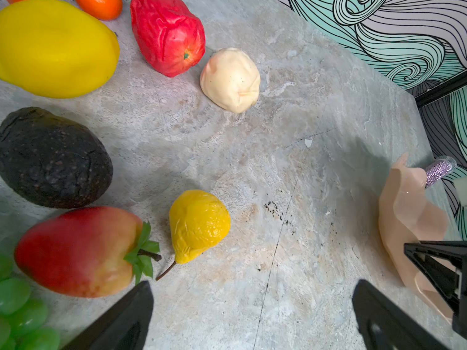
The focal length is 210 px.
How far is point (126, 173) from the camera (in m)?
0.199
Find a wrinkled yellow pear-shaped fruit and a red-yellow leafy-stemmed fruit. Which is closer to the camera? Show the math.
Wrinkled yellow pear-shaped fruit: at (197, 225), depth ≈ 17.0 cm
Red-yellow leafy-stemmed fruit: at (78, 251), depth ≈ 13.0 cm
Comparison: 13.0 < 17.0
Answer: red-yellow leafy-stemmed fruit
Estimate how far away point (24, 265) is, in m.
0.133
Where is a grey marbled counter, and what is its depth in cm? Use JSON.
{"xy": [281, 139], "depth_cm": 32.2}
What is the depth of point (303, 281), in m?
0.265
